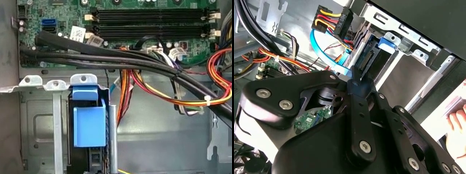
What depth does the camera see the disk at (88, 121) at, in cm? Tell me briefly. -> Depth: 15.7 centimeters.
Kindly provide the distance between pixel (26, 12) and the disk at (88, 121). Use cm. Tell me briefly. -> About 18.5 centimeters, straight-line.
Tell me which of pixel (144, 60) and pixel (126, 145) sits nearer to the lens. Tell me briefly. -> Pixel (144, 60), by the look of it.
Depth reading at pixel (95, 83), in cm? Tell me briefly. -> 15.6 centimeters.
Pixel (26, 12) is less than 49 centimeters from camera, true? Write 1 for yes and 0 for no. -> 1
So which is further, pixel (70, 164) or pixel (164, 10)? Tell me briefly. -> Pixel (164, 10) is more distant.
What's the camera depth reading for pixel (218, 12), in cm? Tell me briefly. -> The camera is 30.2 centimeters from pixel (218, 12).
